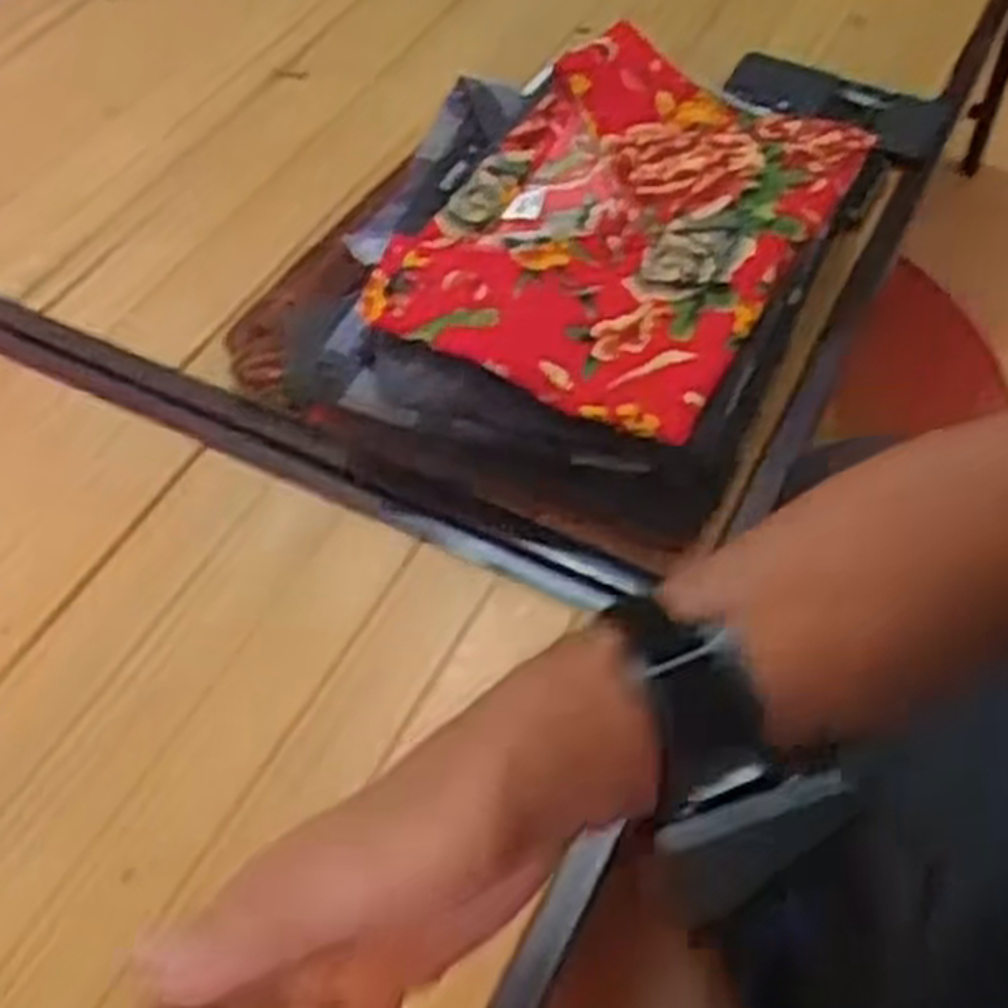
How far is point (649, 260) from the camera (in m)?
0.720
